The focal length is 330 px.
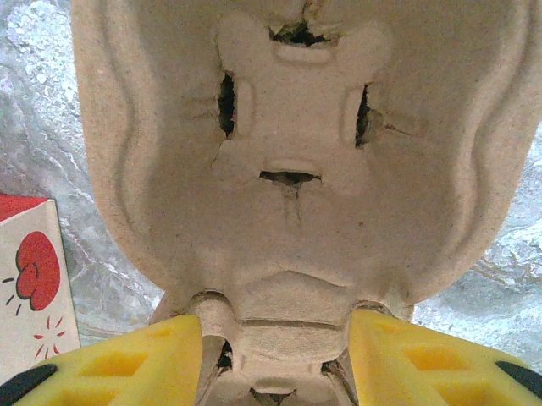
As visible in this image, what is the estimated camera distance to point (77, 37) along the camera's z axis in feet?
0.23

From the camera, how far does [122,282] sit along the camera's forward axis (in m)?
0.18

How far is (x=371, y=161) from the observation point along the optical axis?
0.376ft

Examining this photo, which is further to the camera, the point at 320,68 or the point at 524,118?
the point at 320,68

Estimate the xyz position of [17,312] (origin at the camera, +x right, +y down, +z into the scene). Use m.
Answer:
(-0.114, 0.049, 0.147)

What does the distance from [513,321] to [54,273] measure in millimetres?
255

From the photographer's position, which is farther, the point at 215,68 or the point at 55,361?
the point at 215,68

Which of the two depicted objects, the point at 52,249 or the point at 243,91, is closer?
the point at 243,91

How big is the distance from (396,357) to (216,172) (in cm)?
7.7

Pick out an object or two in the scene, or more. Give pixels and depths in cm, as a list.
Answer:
- pulp carrier (288,169): 12.3 cm

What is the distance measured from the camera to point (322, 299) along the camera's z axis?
0.302ft

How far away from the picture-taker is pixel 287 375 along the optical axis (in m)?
0.16

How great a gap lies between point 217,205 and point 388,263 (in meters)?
0.05

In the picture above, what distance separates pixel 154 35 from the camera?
7.8 cm

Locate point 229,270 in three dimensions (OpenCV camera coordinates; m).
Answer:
(-0.012, 0.019, 0.092)

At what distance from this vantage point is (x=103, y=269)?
0.584 ft

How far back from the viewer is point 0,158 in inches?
6.17
